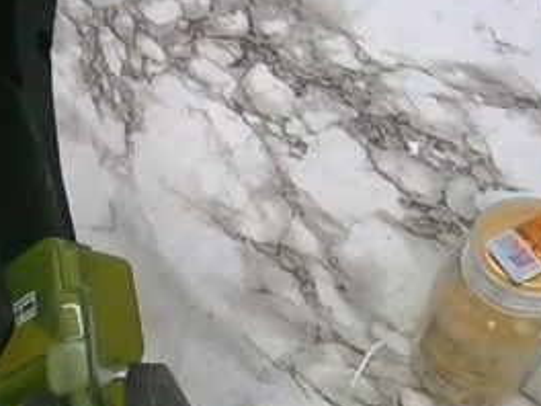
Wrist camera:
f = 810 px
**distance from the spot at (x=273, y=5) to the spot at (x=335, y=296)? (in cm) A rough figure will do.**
about 19 cm

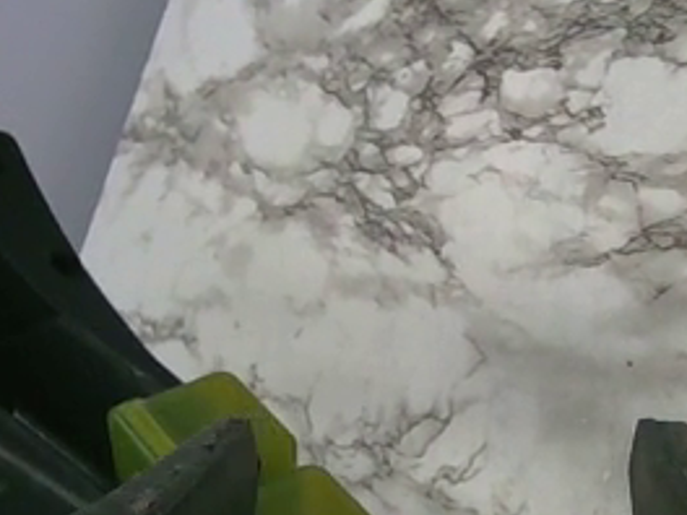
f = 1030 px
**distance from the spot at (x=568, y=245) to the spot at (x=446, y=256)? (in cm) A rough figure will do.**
about 7 cm

